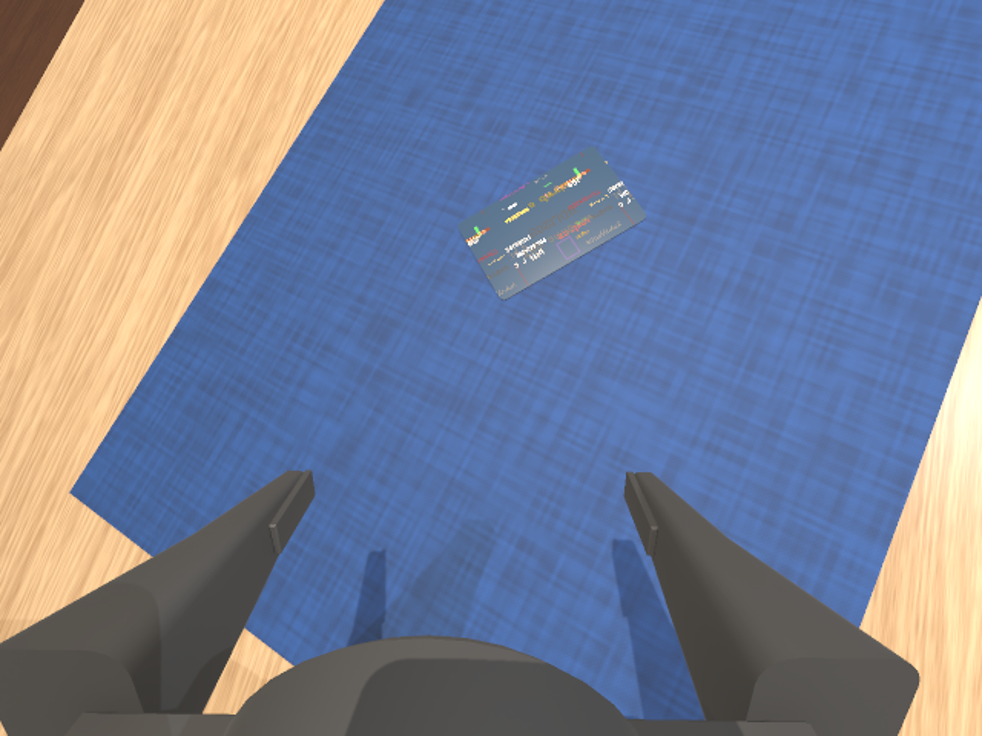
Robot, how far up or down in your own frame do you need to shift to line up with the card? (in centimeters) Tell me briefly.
Target offset 7.0 cm up.
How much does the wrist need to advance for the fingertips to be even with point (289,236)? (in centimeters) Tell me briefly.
16.5 cm in the pointing direction.
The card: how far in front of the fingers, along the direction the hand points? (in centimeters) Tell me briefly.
About 13.8 cm, forward only.
